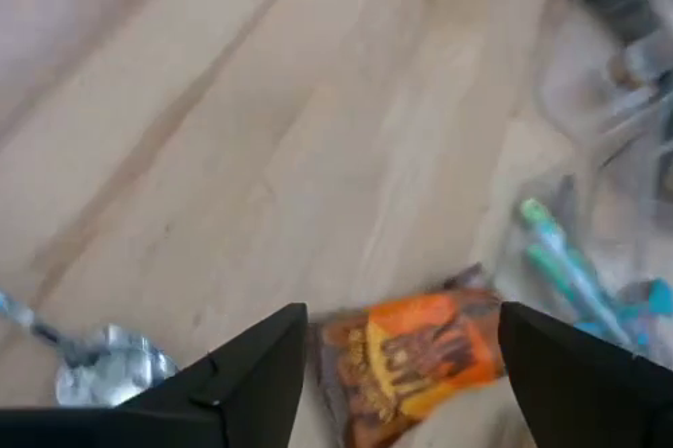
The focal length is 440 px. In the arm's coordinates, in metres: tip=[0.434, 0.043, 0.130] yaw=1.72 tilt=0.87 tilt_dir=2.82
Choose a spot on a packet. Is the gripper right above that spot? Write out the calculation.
Packet: pixel (408, 359)
Spot straight below the gripper: (262, 368)
Gap right in the picture ≈ 0.070 m
Gap up in the picture ≈ 0.007 m
Picture right, in the arm's axes = (cos(yaw), sin(yaw)) = (cos(1.72), sin(1.72)) = (-0.149, 0.989)
Picture up, in the arm's axes = (-sin(yaw), cos(yaw)) = (-0.989, -0.149)
Move = gap right × picture right + gap up × picture up = 0.070 × (-0.149, 0.989) + 0.007 × (-0.989, -0.149) = (-0.017, 0.068) m
New position = tip + move = (0.434, 0.043) + (-0.017, 0.068) = (0.417, 0.111) m
Length of the move = √((-0.017)² + 0.068²) = 0.070 m
Lined up (within 0.02 m)? 0.070 ≥ 0.02, so no
